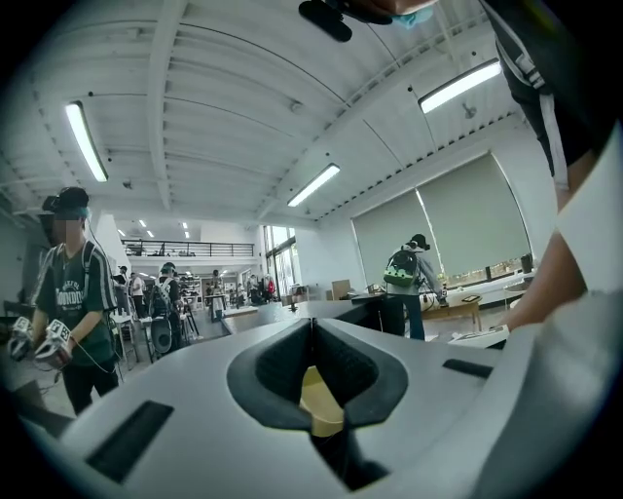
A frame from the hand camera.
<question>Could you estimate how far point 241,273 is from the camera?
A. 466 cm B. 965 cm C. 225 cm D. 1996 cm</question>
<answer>A.</answer>
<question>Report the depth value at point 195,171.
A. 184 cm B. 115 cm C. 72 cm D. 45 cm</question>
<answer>A.</answer>
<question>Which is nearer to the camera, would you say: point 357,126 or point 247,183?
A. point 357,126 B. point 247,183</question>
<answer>A.</answer>
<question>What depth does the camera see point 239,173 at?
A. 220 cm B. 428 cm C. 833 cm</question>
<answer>A.</answer>
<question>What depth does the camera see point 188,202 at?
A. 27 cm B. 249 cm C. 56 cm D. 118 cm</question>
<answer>B.</answer>
